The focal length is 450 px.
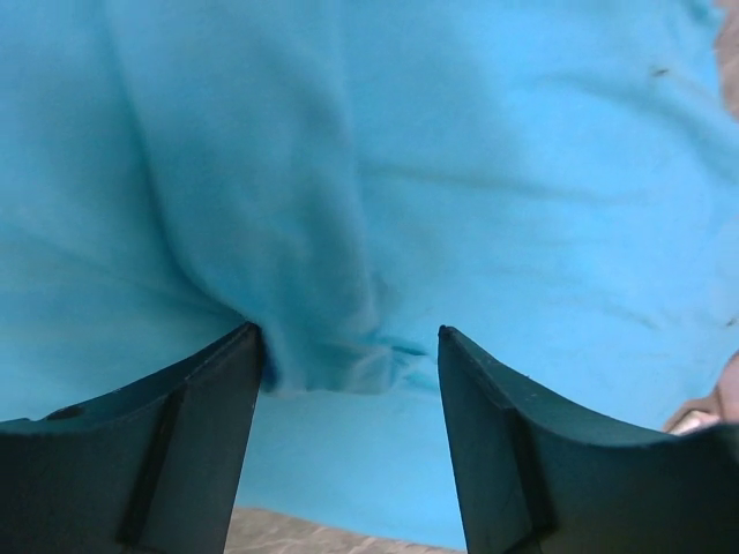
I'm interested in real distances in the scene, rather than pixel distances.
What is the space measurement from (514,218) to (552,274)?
5.3 cm

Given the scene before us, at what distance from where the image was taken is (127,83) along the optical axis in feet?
0.376

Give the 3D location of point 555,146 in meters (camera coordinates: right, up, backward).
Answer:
(0.082, 0.058, -0.195)

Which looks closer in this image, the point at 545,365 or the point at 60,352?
the point at 60,352

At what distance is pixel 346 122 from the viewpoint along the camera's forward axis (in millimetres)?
142

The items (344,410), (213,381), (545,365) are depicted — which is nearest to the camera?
(213,381)

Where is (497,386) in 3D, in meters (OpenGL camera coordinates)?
(0.027, -0.022, -0.093)

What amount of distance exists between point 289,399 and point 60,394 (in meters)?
0.081

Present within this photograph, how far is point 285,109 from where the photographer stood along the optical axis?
134 mm

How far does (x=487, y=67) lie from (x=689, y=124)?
0.465 feet

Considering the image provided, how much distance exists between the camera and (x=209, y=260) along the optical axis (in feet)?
0.474

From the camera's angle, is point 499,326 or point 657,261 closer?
point 499,326

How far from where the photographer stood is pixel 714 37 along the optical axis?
0.211m

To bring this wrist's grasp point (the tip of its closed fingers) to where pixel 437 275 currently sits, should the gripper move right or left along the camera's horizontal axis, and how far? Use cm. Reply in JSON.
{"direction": "right", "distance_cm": 3.6}

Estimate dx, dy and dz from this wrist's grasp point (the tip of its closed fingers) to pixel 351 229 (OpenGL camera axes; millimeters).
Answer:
(0, 36, -11)

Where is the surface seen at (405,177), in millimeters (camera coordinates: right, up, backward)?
(14, 38, -165)

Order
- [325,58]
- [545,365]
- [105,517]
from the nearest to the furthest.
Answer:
[105,517], [325,58], [545,365]

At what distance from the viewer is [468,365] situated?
4.22 inches

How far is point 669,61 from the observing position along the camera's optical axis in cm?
20.3

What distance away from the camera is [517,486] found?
7.0 cm

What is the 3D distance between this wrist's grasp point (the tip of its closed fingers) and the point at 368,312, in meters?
0.033

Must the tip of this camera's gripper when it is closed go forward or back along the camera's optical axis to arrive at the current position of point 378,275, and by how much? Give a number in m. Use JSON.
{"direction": "forward", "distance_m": 0.032}

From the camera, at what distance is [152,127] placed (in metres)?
0.122

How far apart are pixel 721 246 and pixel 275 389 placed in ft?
1.099

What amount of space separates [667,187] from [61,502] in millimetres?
297

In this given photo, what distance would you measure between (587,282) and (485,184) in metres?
0.115
